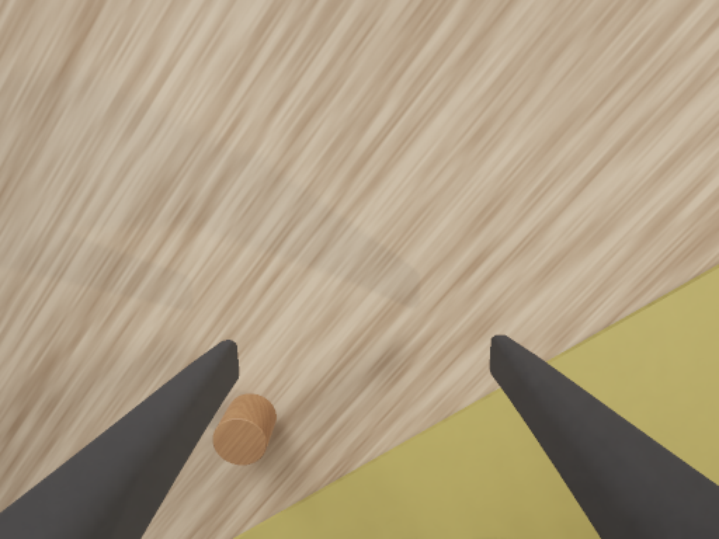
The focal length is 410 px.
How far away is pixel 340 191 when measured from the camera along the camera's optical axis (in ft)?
0.573

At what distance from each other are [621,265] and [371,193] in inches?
4.50

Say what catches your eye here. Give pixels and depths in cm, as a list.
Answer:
- cylinder [245, 430]: 18.1 cm

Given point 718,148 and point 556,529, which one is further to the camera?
point 556,529

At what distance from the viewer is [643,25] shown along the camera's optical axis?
0.513ft

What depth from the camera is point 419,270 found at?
182 mm

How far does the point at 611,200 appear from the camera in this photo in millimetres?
173

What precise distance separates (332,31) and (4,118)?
0.461 feet

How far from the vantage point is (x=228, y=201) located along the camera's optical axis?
17.7 centimetres

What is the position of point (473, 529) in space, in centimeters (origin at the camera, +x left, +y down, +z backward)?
(-6.0, 13.6, -21.4)

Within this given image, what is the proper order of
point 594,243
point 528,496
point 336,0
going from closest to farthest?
point 336,0
point 594,243
point 528,496

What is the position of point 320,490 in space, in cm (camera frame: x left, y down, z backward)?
(2.0, 11.4, -21.1)

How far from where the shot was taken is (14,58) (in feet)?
0.540

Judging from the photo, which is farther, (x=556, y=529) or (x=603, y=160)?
(x=556, y=529)

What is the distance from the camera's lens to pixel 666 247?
0.177 m

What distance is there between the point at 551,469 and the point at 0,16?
0.311 metres

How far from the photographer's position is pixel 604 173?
17.0 cm

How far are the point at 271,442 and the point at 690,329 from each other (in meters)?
0.203
